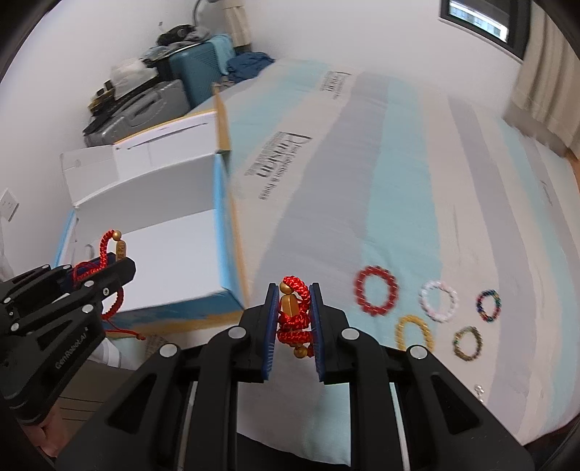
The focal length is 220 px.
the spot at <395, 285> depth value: 0.313 m
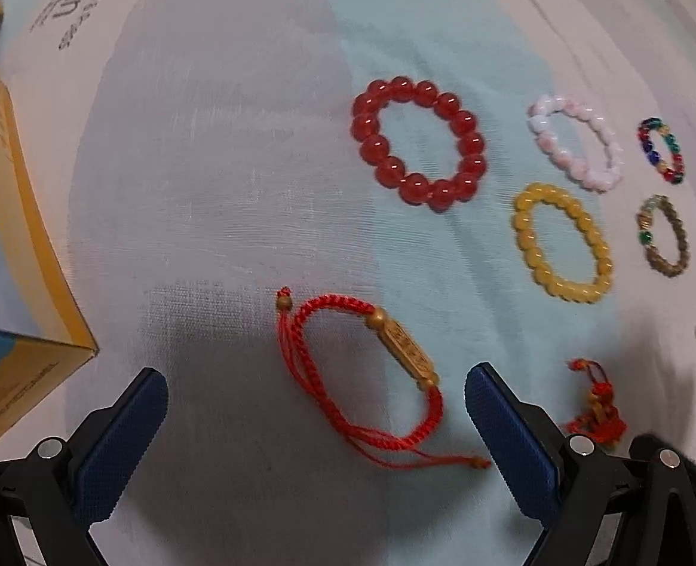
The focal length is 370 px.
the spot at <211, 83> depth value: 0.168 m
